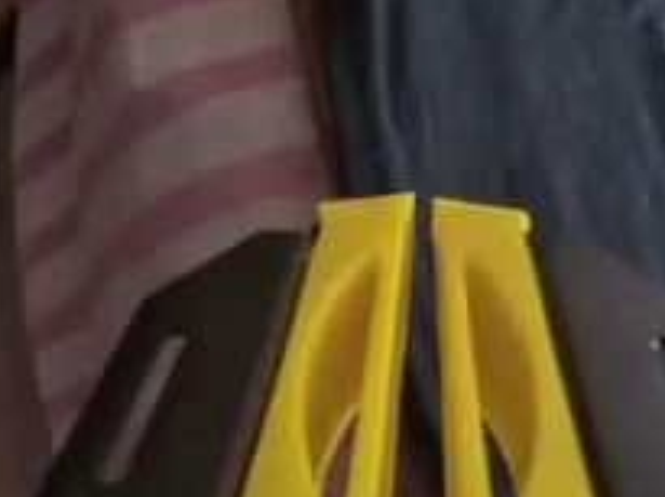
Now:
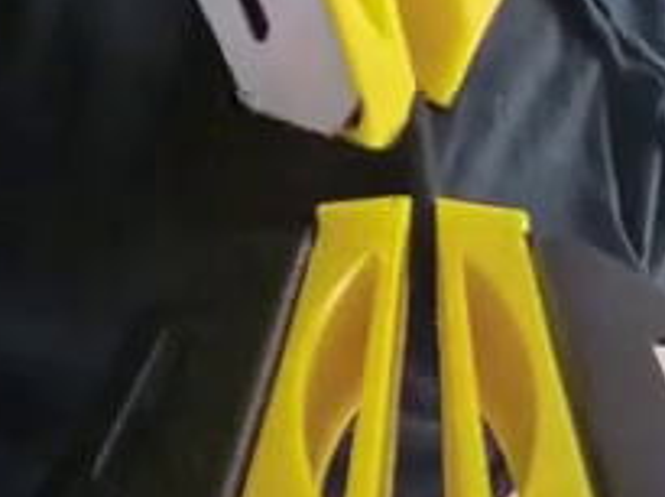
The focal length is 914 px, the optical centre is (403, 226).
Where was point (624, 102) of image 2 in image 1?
out of view
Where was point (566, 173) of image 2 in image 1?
out of view
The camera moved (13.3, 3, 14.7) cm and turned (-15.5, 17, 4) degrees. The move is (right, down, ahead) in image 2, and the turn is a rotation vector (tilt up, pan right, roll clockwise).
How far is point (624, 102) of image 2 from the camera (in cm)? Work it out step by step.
Same point in image 1: out of view, so can't triangulate
Depth by eye ≈ 42.9 cm
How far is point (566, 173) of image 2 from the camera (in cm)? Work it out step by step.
Same point in image 1: out of view, so can't triangulate
Depth by eye ≈ 38.6 cm
